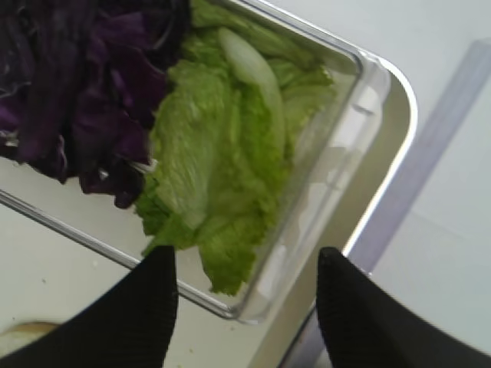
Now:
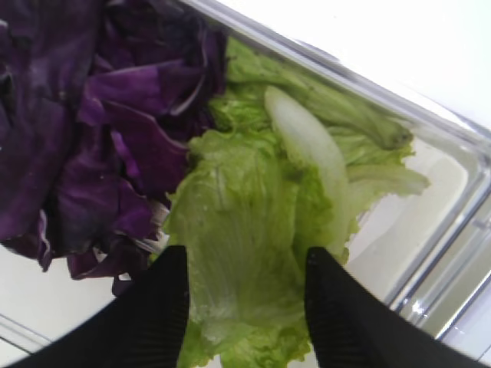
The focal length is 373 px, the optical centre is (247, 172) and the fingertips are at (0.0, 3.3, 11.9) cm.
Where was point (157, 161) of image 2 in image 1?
[145, 88]
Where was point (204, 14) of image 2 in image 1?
out of view
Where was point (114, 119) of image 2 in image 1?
[113, 54]
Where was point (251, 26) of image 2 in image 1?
out of view
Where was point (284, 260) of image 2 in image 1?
[240, 162]
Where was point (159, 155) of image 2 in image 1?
[146, 82]
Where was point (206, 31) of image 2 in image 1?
out of view
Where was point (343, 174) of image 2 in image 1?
[277, 90]
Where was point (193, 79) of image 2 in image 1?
[165, 18]
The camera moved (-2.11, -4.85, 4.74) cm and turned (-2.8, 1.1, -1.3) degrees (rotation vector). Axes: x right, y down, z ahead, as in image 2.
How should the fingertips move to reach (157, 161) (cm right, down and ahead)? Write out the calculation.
Match in image 1: (145, 88)
Lens distortion: small
Without the rotation = (145, 88) rotated by (2.8, -1.1, 1.3) degrees = (138, 66)
Shift in y = 66 − 161 = -95 px
Pixels from centre = 66 − 172 = -106 px
Depth = (focal length × move down − pixels from centre × move ahead) ÷ shift = (373 × (-4.85) − (-106) × 4.74) ÷ (-95) = (-1809.05 − (-502.44)) ÷ (-95) = -1306.61 ÷ (-95) = 13.8 cm
Right of the camera = (x − centre x) × depth ÷ focal length = (157 − 247) × 13.8 ÷ 373 = -3.3 cm
Down from the camera = (y − centre y) × depth ÷ focal length = (161 − 172) × 13.8 ÷ 373 = -0.4 cm
From the fingertips = (right, down, depth) − fingertips = (-3.3, -0.4, 13.8) − (0.0, 3.3, 11.9) = (-3.3, -3.7, 1.9) cm
Would closing now pinch that exact spot? no
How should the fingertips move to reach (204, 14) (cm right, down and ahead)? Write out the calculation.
Match in image 1: out of view, so can't triangulate
Depth by eye ≈ 11.6 cm
Right of the camera = (x − centre x) × depth ÷ focal length = (204 − 247) × 11.6 ÷ 373 = -1.3 cm
Down from the camera = (y − centre y) × depth ÷ focal length = (14 − 172) × 11.6 ÷ 373 = -4.9 cm
From the fingertips = (right, down, depth) − fingertips = (-1.3, -4.9, 11.6) − (0.0, 3.3, 11.9) = (-1.3, -8.2, -0.3) cm
Would closing now pinch that exact spot? no
